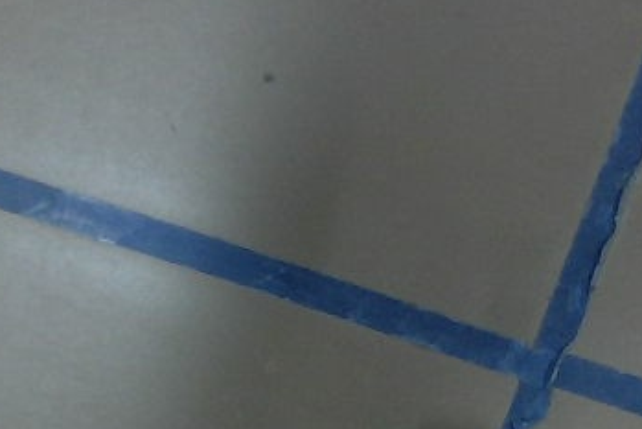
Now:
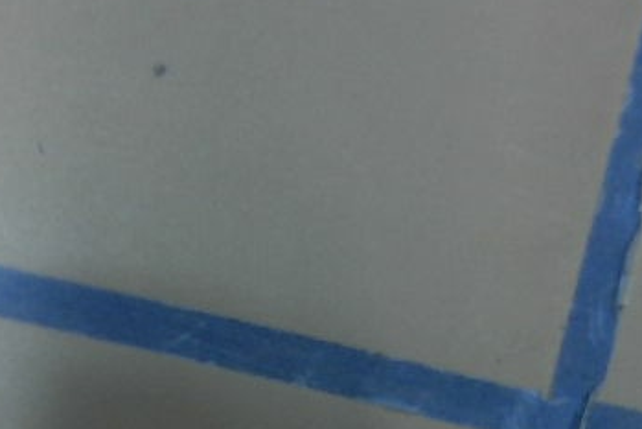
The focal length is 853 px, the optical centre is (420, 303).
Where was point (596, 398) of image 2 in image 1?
[568, 351]
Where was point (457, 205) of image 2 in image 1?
[481, 200]
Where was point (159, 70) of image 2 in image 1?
[267, 78]
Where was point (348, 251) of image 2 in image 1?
[397, 226]
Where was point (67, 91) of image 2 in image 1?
[196, 85]
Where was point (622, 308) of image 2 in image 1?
[594, 288]
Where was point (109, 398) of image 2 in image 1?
[209, 317]
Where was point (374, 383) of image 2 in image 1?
[406, 325]
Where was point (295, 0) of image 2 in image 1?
[375, 35]
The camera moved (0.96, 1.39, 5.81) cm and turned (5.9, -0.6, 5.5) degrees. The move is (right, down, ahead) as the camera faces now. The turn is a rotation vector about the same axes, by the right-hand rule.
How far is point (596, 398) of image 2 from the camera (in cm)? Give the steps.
Match in image 1: (568, 351)
Lens distortion: small
Without the rotation = (568, 351) rotated by (-5.9, 0.6, -5.5) degrees = (587, 425)
Parallax in y = 425 - 398 = 27 px
Pixels from centre = 425 - 303 = 122 px
Depth = (focal length * move down - pixels from centre * move ahead) / parallax = (853 * 1.39 - 122 * 5.81) / 27 = (1185.67 - 708.82) / 27 = 476.85 / 27 = 17.7 cm
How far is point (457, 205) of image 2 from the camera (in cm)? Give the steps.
Match in image 1: (481, 200)
Lens distortion: small
Without the rotation = (481, 200) rotated by (-5.9, 0.6, -5.5) degrees = (484, 282)
Parallax in y = 282 - 205 = 77 px
Pixels from centre = 282 - 303 = -21 px
Depth = (focal length * move down - pixels from centre * move ahead) / parallax = (853 * 1.39 - (-21) * 5.81) / 77 = (1185.67 - (-122.01)) / 77 = 1307.68 / 77 = 17.0 cm
